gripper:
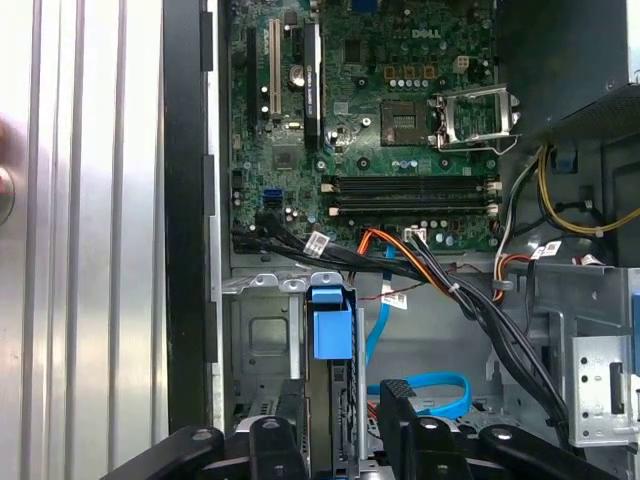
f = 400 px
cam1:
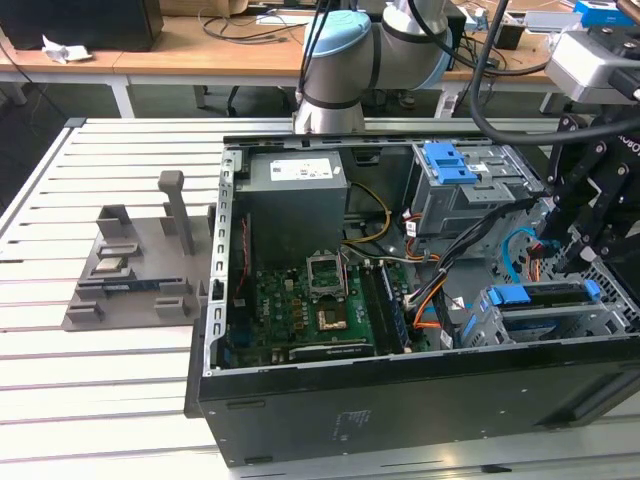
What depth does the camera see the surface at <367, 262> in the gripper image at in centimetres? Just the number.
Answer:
29.6
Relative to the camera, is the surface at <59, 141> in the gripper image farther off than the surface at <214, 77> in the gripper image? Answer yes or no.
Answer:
yes
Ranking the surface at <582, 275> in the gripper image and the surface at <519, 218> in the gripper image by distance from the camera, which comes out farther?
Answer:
surface at <519, 218> in the gripper image
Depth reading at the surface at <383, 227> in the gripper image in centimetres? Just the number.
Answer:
35.4
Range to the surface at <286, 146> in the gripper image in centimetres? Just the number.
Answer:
35.7
